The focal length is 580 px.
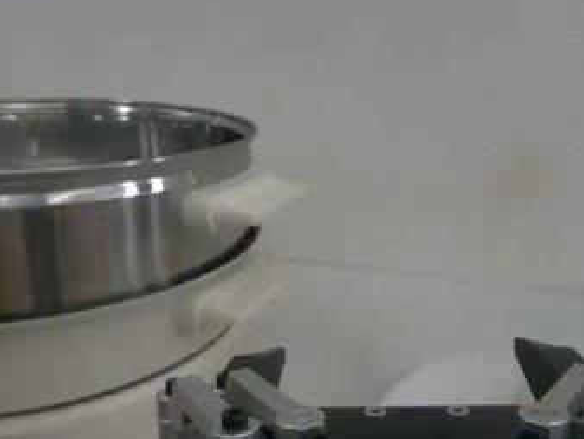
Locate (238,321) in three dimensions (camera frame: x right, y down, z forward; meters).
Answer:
(-0.031, 0.061, 0.351)

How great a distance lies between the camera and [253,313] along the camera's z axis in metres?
0.36

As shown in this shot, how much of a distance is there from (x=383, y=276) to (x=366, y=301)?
0.07 metres

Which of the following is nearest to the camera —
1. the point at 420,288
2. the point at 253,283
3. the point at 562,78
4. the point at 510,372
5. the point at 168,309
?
the point at 168,309

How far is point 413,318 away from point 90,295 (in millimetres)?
390

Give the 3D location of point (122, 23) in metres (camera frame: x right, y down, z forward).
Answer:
(-0.203, -0.239, 0.737)

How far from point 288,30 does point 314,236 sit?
24.7 cm

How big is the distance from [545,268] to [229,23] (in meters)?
0.48

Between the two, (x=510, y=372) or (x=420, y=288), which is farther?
(x=420, y=288)

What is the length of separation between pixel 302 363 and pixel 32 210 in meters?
0.31

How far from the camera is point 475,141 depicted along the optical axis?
0.64 meters

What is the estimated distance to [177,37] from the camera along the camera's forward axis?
2.360ft

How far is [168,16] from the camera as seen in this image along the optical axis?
0.72 m

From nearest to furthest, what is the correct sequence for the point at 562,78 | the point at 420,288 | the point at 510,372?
the point at 510,372 < the point at 562,78 < the point at 420,288

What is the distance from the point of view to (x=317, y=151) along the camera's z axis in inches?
27.32

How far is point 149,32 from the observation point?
28.69 inches

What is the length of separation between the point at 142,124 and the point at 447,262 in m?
0.38

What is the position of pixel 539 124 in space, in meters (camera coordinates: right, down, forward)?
(0.282, -0.109, 0.621)

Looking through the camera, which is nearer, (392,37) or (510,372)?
(510,372)

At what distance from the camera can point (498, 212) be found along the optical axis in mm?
654

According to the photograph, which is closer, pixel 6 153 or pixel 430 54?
pixel 6 153

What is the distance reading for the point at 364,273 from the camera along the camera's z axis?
2.335 ft

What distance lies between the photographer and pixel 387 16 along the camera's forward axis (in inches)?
25.18
